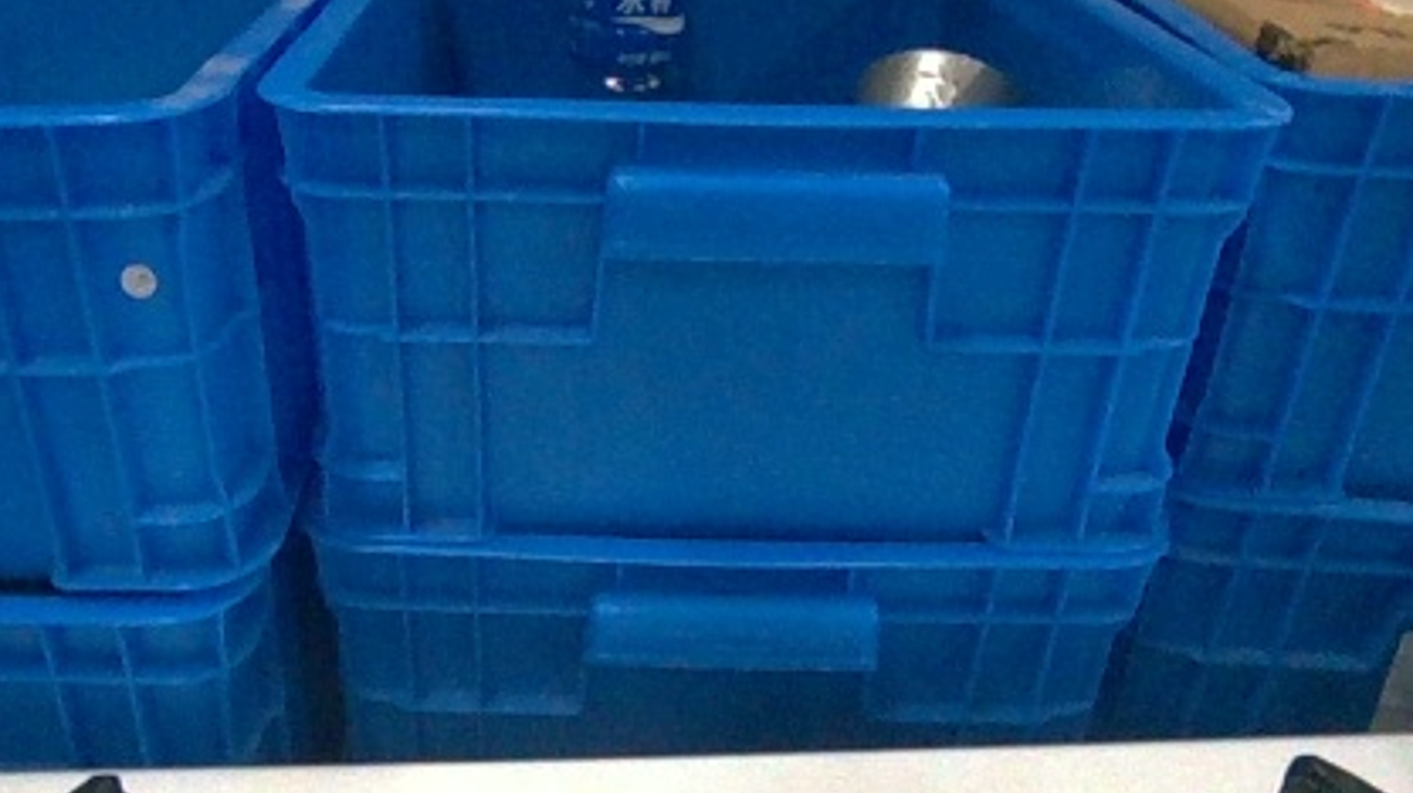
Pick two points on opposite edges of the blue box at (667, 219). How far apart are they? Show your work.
Actual span ≈ 29.1 cm
Edge pixels: (305, 216), (1233, 226)
Span in the image = √((1233 - 305)² + (226 - 216)²) = 928 px
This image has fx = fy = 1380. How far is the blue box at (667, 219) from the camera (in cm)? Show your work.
Depth = focal length × actual span / span in the image = 1380 × 29.1 / 928 = 43.3 cm
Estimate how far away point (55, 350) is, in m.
0.412
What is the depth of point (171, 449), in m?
0.430
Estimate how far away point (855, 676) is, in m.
0.511
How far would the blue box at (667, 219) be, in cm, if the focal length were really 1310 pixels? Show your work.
Depth = focal length × actual span / span in the image = 1310 × 29.1 / 928 = 41.1 cm
